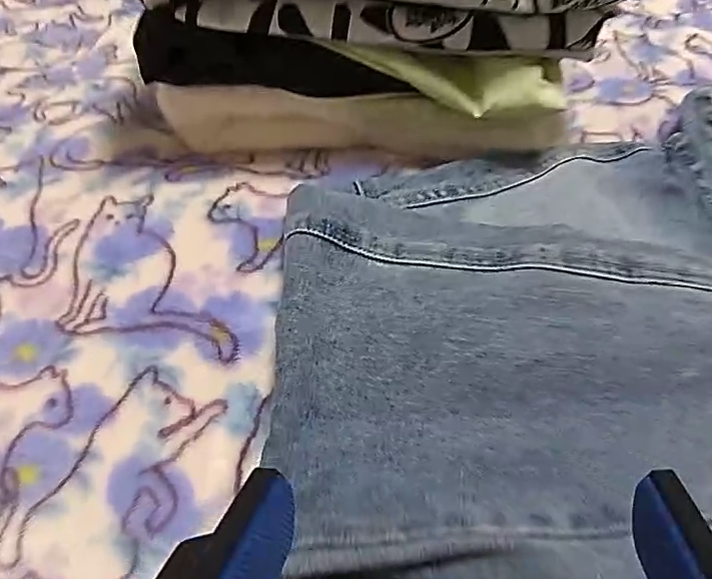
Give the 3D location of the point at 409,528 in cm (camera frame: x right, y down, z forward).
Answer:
(1.9, 9.2, 22.6)

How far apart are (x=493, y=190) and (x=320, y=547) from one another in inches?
8.82

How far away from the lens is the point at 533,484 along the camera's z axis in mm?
238

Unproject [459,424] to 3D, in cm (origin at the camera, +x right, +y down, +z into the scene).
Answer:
(4.3, 5.7, 25.6)

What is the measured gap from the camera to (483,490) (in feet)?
0.776

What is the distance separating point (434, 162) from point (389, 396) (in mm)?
174

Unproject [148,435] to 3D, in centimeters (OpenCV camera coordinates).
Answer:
(-9.6, 6.4, 26.5)

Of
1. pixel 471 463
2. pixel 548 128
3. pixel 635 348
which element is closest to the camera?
pixel 471 463

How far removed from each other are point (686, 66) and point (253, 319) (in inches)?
17.27

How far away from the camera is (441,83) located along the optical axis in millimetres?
341

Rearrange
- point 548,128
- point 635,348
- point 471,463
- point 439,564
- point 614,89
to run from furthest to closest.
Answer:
point 614,89, point 548,128, point 635,348, point 471,463, point 439,564

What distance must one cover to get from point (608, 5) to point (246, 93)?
8.70 inches

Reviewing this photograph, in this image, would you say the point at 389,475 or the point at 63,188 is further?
the point at 63,188

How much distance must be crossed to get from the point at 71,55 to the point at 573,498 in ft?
1.735

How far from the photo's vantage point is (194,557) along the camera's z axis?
0.088m

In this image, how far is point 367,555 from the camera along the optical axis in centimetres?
22.0

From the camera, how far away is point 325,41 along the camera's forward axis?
33.5 centimetres

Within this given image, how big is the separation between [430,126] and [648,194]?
142 millimetres

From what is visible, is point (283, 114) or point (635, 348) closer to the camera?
point (635, 348)

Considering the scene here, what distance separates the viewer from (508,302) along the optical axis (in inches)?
11.75

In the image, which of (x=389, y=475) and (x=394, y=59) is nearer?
(x=389, y=475)

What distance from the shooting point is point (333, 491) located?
0.773 feet

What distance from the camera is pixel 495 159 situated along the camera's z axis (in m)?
0.367
